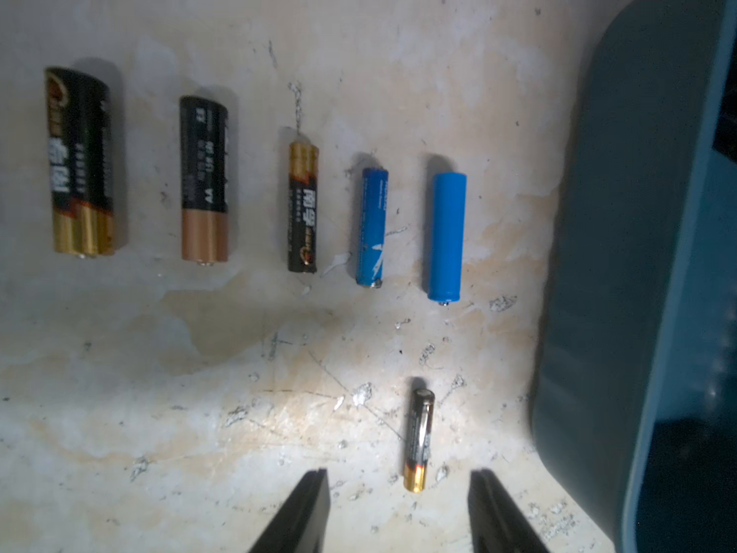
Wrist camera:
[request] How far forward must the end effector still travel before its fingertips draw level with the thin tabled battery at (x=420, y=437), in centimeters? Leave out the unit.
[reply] 4.3
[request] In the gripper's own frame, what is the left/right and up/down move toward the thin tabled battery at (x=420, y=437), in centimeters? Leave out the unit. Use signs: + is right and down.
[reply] (0.5, 3.0)
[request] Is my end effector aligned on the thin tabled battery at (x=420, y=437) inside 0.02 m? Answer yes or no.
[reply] no
